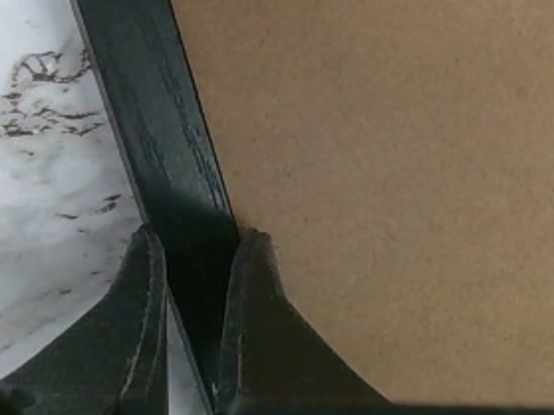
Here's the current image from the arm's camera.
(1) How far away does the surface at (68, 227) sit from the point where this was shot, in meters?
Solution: 0.151
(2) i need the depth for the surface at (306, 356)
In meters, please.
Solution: 0.090
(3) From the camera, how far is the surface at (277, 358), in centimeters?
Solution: 8.9
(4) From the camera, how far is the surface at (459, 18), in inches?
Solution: 6.2
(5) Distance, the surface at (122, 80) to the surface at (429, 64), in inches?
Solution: 2.5
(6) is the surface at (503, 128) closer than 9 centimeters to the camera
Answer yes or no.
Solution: No.
